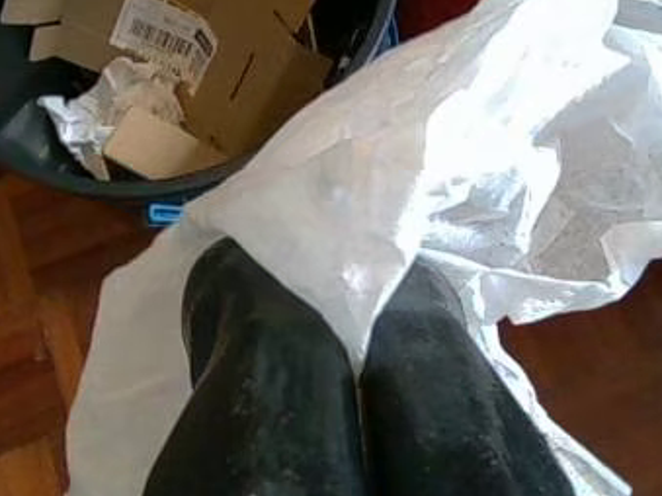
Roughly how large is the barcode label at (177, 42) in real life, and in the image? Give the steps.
Real size ≈ 7.6 cm
Edges: (122, 12), (209, 59)
Apparent size = √((209 - 122)² + (59 - 12)²) = 99 px
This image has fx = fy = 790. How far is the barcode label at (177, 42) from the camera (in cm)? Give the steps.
Distance from the camera = focal length × real size / apparent size = 790 × 7.6 / 99 = 60.6 cm
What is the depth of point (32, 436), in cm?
70.1
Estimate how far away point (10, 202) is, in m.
0.771
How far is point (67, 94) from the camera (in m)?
0.619
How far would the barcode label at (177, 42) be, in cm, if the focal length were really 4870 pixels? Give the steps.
Distance from the camera = focal length × real size / apparent size = 4870 × 7.6 / 99 = 373.9 cm
